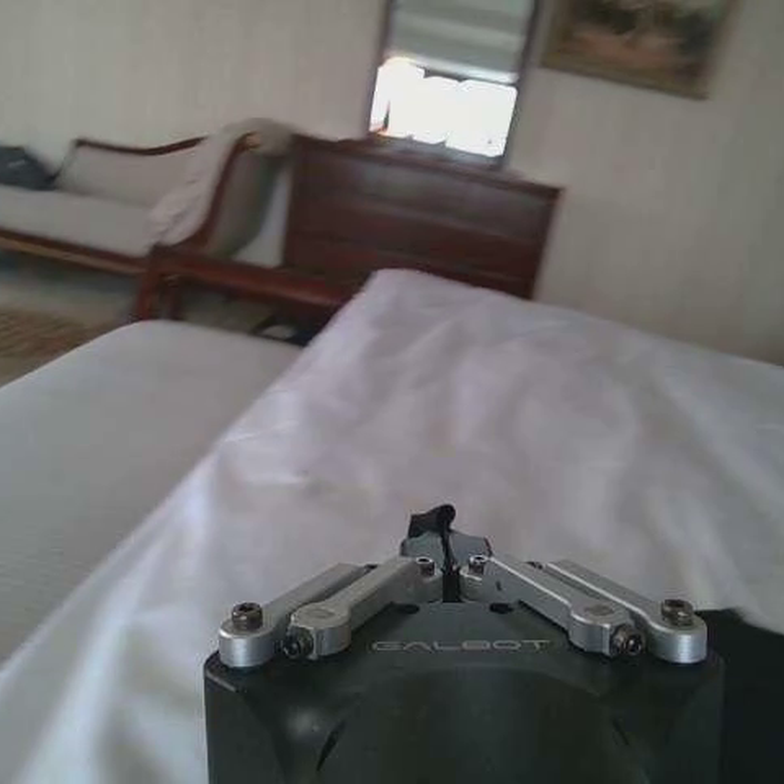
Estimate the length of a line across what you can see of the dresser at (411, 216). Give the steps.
Actual size ≈ 111.1 cm
Edges: (292, 205), (547, 230)
Size in the image = sqrt((547 - 292)^2 + (230 - 205)^2) = 256 px
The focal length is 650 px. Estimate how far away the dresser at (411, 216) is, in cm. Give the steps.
Distance = focal length * actual size / size in the image = 650 * 111.1 / 256 = 282.1 cm
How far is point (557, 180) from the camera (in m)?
3.15
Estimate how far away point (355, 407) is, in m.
0.68
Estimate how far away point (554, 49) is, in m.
2.94
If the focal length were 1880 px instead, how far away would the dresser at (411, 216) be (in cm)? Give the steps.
Distance = focal length * actual size / size in the image = 1880 * 111.1 / 256 = 815.9 cm
